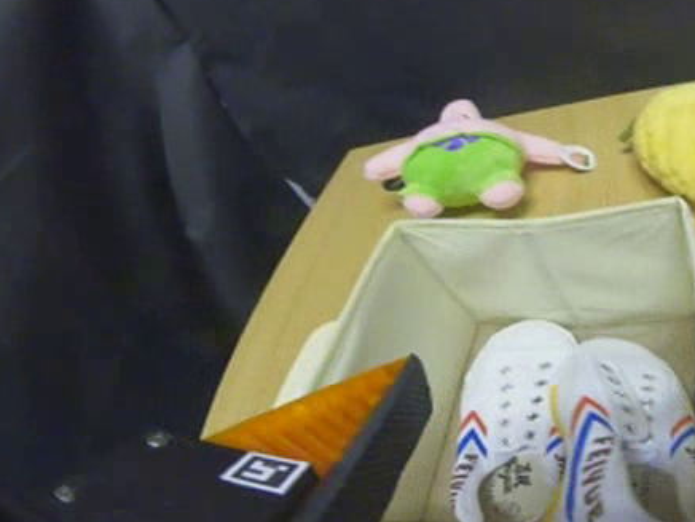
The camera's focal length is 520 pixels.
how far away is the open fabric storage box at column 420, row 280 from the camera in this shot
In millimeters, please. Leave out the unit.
363
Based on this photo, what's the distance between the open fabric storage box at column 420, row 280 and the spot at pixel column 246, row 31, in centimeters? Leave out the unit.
76.8
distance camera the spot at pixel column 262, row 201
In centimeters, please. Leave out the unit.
117.9
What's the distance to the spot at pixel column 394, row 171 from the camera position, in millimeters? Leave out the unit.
605
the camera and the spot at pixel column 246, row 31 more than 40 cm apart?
Yes
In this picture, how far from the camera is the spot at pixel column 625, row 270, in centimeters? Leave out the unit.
29.6
